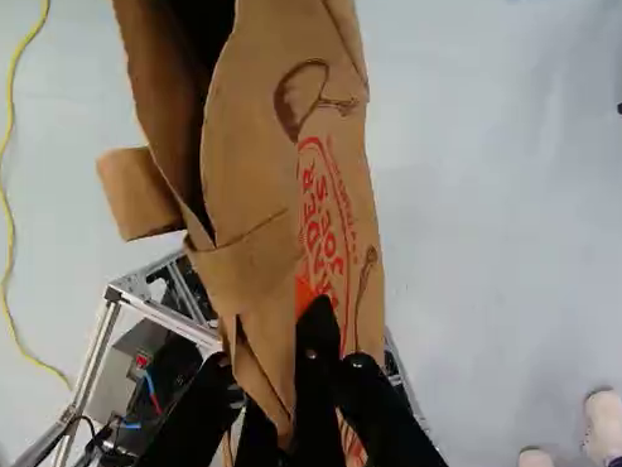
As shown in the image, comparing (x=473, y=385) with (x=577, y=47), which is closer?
(x=577, y=47)

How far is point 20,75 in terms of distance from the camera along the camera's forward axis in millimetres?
904

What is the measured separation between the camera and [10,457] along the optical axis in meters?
1.228

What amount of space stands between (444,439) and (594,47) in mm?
1299

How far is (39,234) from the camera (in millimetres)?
1009

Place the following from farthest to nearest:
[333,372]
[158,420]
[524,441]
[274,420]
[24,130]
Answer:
[524,441]
[24,130]
[158,420]
[333,372]
[274,420]

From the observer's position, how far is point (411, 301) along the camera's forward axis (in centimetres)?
100.3

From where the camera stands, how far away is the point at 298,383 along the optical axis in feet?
0.391

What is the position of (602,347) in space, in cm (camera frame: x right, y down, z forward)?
(92.7, 36.5, 100.3)

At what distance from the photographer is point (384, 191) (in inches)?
36.80

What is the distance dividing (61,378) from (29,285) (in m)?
0.394

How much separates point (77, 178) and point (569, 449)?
1.958 metres

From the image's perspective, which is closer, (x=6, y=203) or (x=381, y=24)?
(x=381, y=24)

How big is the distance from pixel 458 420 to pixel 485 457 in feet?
0.620

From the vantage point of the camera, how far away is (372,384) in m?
0.116

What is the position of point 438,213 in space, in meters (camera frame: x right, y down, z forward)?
(0.382, -0.058, 0.940)

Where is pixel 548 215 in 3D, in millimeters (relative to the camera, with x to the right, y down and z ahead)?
(690, -53, 924)

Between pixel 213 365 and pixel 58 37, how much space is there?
126.3 cm

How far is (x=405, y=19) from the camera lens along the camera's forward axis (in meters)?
0.836

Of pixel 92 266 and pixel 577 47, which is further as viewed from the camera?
pixel 92 266

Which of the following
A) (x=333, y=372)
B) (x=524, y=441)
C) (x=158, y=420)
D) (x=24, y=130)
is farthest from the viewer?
(x=524, y=441)

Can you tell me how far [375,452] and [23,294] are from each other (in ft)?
4.848

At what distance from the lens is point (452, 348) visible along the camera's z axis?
1.031m
